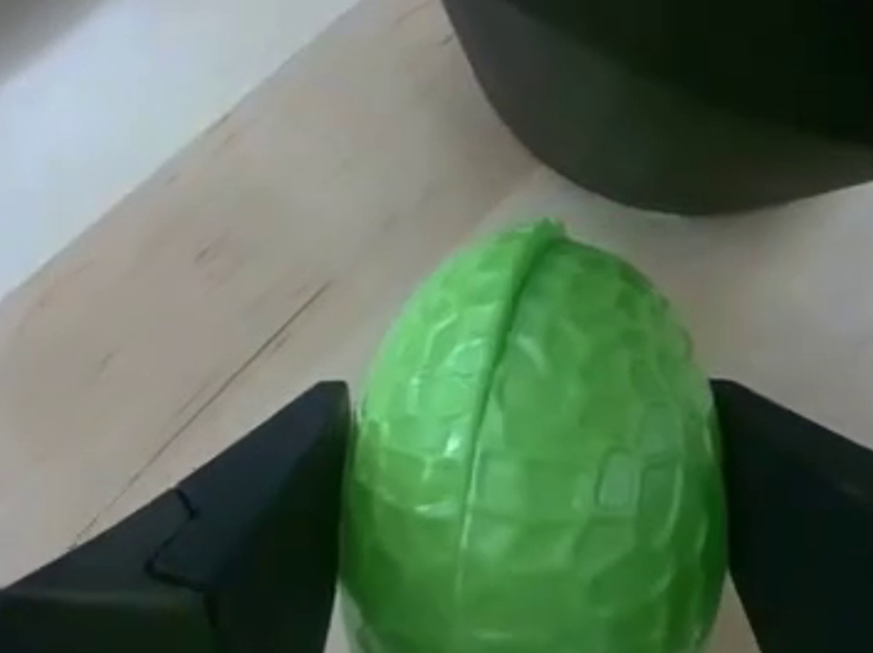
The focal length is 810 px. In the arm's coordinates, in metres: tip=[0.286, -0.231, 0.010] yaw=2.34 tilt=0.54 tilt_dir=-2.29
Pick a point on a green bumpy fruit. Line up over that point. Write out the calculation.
Green bumpy fruit: at (532, 486)
Going straight down, the gripper lands at: (546, 416)
Gap right in the image ≈ -0.002 m
Gap up in the image ≈ -0.008 m
Image right, in the arm's axes = (cos(yaw), sin(yaw)) = (cos(2.34), sin(2.34)) = (-0.696, 0.718)
Image up, in the arm's axes = (-sin(yaw), cos(yaw)) = (-0.718, -0.696)
Move = gap right × image right + gap up × image up = -0.002 × (-0.696, 0.718) + (-0.008) × (-0.718, -0.696) = (0.007, 0.004) m
Target = tip + move = (0.286, -0.231) + (0.007, 0.004) = (0.293, -0.227) m
Distance to move = √(0.007² + 0.004²) = 0.008 m
Lined up before the move (within 0.02 m)? 0.008 < 0.02, so yes
